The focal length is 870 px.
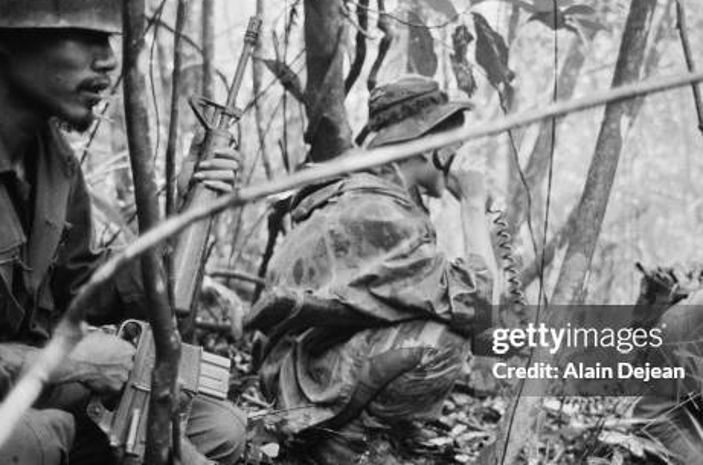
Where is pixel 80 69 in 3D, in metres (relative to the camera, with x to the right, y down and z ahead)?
(-0.85, -0.51, 2.76)

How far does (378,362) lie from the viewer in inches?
165

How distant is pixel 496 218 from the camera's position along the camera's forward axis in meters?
5.16

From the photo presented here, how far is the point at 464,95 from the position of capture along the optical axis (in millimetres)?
5206

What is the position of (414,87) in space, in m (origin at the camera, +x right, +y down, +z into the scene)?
(0.35, -0.80, 4.80)

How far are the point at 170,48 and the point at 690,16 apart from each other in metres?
7.84

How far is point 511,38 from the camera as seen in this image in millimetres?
6928

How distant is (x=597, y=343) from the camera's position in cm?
449

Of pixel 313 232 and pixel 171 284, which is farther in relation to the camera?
pixel 313 232

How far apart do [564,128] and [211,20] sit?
10.5 m

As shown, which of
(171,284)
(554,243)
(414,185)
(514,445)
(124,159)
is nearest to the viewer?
(171,284)

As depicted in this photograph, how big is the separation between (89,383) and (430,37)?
268cm

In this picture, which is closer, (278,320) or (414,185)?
(278,320)

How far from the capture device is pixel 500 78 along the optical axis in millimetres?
4302

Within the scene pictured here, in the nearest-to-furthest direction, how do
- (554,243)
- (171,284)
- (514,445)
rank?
(171,284) < (514,445) < (554,243)

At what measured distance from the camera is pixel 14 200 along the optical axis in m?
2.85

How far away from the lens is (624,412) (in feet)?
13.3

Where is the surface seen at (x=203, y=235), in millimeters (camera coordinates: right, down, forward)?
(-460, 10, 2723)

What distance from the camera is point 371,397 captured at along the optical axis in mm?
4228

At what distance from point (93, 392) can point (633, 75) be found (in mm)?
2068

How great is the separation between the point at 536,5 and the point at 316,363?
207 cm

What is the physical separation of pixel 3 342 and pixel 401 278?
80.2 inches

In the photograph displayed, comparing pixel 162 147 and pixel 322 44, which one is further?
pixel 162 147
